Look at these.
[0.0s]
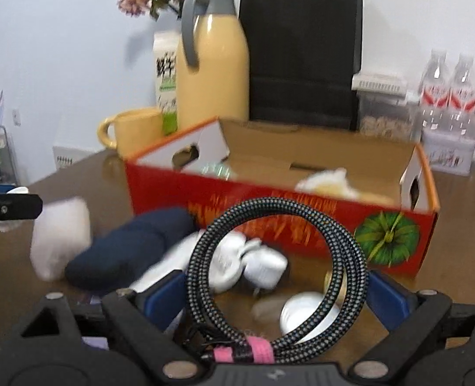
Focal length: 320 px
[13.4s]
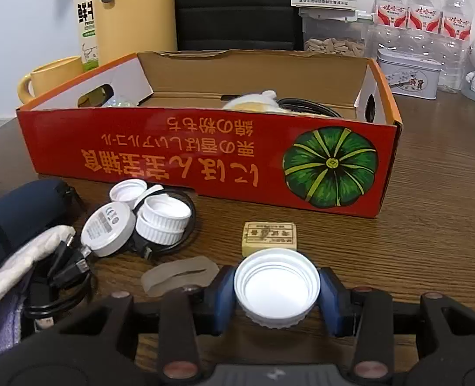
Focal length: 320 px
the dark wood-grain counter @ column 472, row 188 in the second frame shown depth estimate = 9.1 in
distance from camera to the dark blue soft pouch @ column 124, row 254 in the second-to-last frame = 9.1 in
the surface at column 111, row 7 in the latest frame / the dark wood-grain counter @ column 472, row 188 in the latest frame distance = 20.3 in
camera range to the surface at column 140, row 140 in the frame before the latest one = 22.0 in
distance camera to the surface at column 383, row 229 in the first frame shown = 10.0 in
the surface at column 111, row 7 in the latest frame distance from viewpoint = 15.9 in
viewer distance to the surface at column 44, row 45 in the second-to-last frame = 42.7 in
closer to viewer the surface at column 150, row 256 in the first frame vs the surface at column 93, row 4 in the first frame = the surface at column 150, row 256 in the first frame
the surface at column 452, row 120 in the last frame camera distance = 14.5 in
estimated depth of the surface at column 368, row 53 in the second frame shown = 18.8 in
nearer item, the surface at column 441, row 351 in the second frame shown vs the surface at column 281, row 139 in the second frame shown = the surface at column 441, row 351 in the second frame shown
